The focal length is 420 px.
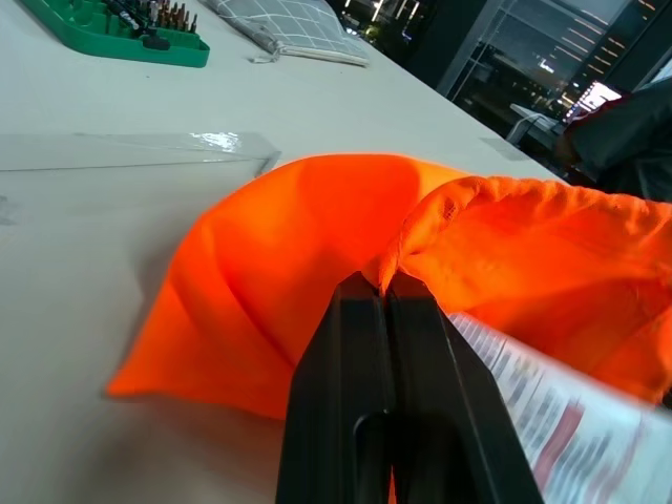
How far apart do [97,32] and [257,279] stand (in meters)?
0.246

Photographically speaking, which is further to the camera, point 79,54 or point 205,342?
point 79,54

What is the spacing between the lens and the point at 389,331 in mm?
71

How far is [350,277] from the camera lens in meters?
0.087

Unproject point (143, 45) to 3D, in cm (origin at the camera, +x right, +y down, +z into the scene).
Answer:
(-13.2, -14.4, 28.3)

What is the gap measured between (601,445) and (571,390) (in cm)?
1.4

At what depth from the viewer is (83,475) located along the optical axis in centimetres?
9.5

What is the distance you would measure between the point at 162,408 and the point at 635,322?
0.458 feet

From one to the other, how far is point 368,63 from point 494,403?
1.986ft

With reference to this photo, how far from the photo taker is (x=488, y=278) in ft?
0.409

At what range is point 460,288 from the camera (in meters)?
0.123

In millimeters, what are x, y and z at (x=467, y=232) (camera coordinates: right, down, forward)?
(36, -6, 114)

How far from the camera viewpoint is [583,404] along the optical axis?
11.0 cm

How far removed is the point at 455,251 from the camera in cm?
11.7

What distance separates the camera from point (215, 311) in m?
0.128

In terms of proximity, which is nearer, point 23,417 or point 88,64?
point 23,417

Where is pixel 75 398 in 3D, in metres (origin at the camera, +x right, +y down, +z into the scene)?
(-0.068, 0.037, 0.107)

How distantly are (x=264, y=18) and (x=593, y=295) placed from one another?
470 millimetres

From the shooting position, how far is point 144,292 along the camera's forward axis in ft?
0.453

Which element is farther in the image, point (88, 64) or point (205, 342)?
point (88, 64)

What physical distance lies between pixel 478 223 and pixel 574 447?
6.2 cm
